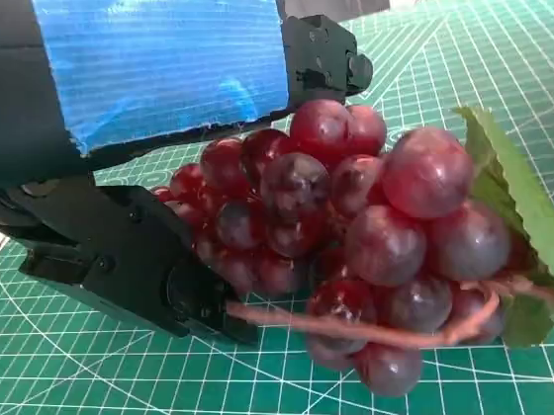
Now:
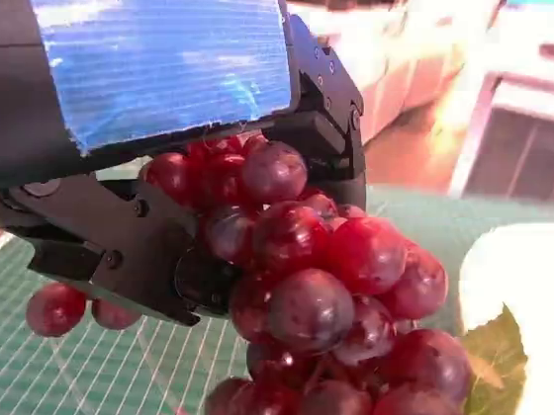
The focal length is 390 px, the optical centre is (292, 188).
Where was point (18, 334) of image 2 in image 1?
hidden
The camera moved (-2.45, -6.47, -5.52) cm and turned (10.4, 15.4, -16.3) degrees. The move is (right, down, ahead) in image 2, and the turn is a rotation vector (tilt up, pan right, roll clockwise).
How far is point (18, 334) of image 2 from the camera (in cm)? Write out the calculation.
In image 1: hidden, so can't triangulate
Estimated depth ≈ 21.7 cm
